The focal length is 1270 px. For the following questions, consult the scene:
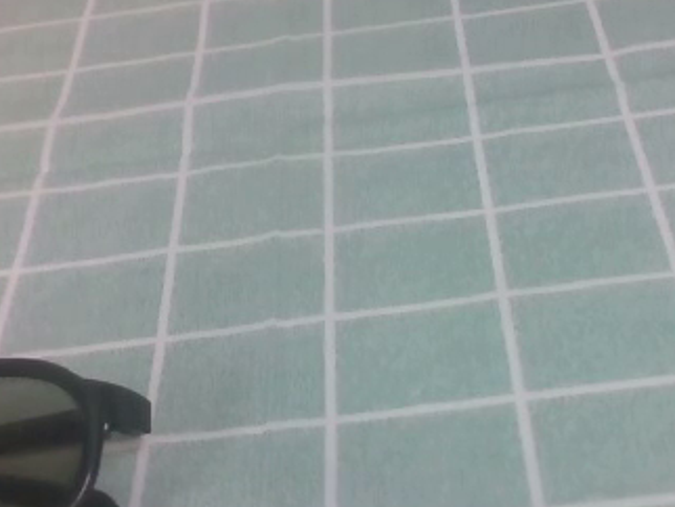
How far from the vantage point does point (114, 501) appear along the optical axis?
1.079ft

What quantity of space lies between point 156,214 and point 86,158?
0.049m

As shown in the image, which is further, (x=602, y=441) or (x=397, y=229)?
(x=397, y=229)

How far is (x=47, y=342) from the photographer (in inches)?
15.13

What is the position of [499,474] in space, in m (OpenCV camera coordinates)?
(0.041, 0.055, 0.314)

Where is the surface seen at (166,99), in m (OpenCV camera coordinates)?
(-0.063, -0.056, 0.482)

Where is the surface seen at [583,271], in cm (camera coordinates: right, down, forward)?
(7.2, 0.5, 36.9)

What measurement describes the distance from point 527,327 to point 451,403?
3.5 centimetres

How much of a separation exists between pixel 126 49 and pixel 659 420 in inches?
11.15

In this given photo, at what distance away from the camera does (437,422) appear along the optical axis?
332 millimetres

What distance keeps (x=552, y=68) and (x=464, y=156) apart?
0.058 meters

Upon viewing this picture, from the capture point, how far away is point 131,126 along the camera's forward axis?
0.470m

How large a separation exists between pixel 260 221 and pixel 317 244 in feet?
0.080

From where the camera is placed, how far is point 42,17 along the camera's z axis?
1.798 feet

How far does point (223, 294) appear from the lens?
388 mm

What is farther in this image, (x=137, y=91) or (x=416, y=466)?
(x=137, y=91)

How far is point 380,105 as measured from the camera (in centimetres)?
45.4

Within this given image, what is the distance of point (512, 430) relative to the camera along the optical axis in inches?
12.80

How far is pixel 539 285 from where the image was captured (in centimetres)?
36.7

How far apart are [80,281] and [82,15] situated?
0.177 metres

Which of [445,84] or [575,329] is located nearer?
[575,329]
